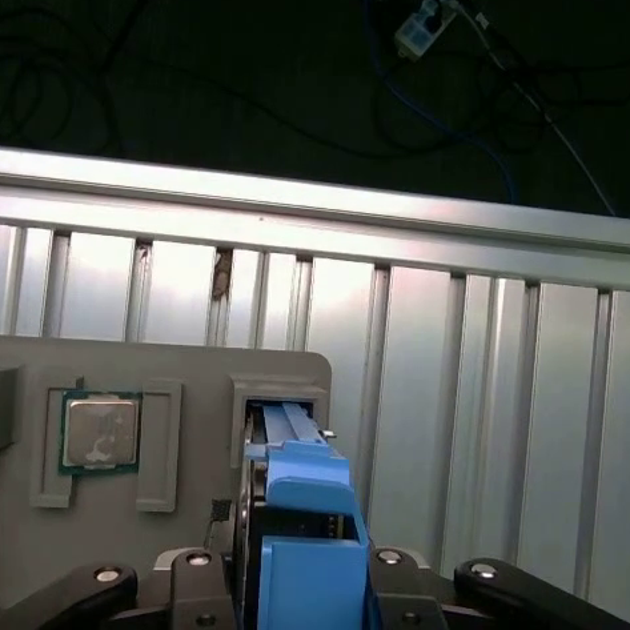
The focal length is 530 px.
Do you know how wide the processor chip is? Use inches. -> 1.3
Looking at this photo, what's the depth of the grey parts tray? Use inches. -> 9.5
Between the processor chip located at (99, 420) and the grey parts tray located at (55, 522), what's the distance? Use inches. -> 2.1
